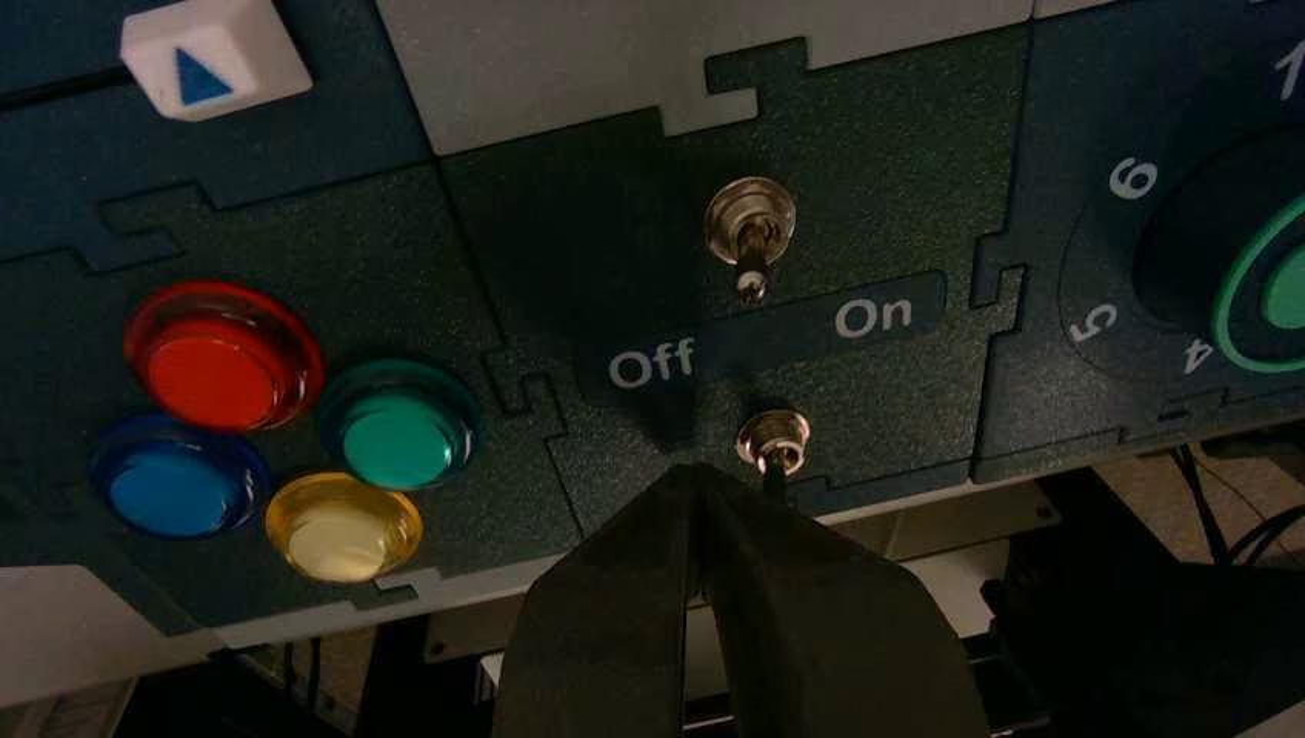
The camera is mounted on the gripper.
Prompt: Tell me how far into the scene the matching silver toggle at (751,223) sits, measured from the camera. Report lengths in millimeters.
Response: 117 millimeters

Prompt: width of the matching silver toggle at (751,223), in millimeters?
Response: 16 millimeters

Prompt: Which has the lower depth value, the bottom switch at (774,440) or the white cap at (216,59)?
Response: the white cap

Prompt: distance camera the strip at (762,337)
Report lengths in millimeters.
Response: 138 millimeters

